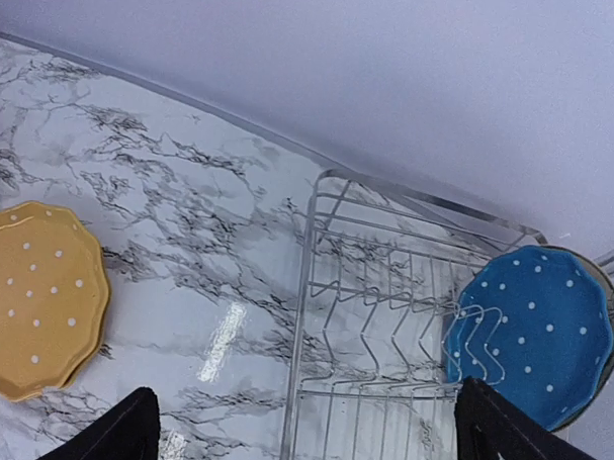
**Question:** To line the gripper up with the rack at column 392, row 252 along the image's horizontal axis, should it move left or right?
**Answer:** Right

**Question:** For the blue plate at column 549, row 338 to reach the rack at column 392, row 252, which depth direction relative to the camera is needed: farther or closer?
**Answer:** Farther

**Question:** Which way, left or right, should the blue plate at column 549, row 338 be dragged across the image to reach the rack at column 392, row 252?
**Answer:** Left

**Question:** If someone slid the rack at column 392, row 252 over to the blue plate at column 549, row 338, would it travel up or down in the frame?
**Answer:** Down

